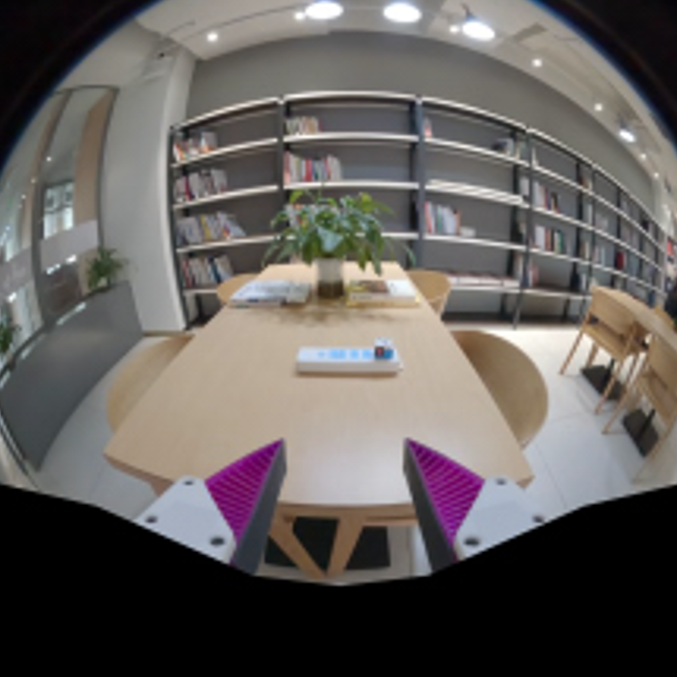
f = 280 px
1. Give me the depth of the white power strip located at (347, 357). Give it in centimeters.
About 52.5 centimeters
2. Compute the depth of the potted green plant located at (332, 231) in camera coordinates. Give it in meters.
About 0.740 meters
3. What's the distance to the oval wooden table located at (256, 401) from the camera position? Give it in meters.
About 0.455 meters
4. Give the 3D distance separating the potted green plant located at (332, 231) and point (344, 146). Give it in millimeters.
About 1770 millimeters
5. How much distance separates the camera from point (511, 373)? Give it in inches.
About 23.5 inches
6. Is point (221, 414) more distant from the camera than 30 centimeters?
Yep
